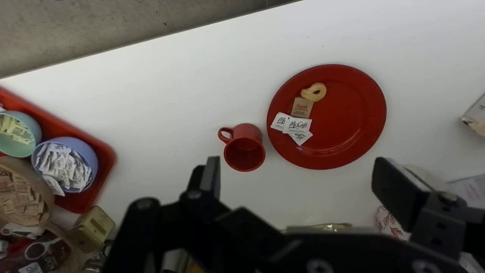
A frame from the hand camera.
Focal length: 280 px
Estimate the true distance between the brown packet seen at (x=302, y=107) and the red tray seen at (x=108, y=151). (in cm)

Approx. 49 centimetres.

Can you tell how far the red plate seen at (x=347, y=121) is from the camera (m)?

Approx. 0.63 metres.

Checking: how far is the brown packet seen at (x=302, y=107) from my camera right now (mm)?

Approx. 623 millimetres.

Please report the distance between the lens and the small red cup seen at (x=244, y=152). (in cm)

Approx. 68 centimetres.

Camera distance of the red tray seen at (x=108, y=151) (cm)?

Approx. 71 centimetres.

